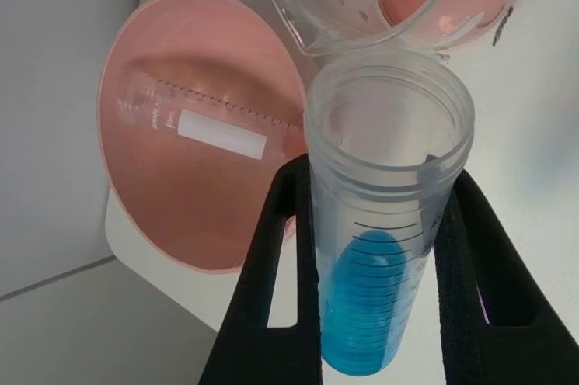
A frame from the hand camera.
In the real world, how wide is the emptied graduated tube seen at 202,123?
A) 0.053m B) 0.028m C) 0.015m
B
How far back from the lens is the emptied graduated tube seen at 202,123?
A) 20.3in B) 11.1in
B
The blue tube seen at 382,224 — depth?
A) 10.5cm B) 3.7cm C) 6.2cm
A
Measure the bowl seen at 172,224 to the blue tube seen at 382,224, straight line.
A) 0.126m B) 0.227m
B
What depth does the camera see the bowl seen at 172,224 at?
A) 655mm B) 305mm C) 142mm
B
